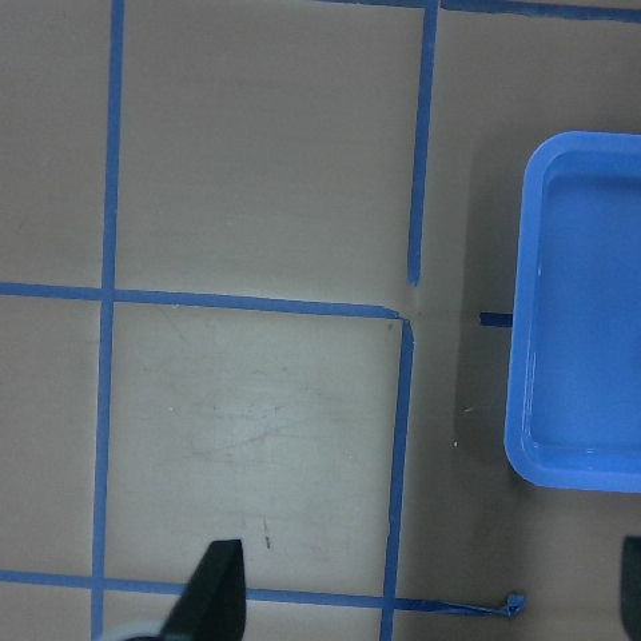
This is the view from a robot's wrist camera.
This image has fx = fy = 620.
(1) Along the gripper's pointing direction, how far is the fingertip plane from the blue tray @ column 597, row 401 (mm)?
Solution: 336 millimetres or so.
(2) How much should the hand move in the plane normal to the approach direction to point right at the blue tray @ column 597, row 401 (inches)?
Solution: Move the gripper 6.0 inches to the right and 1.7 inches down.
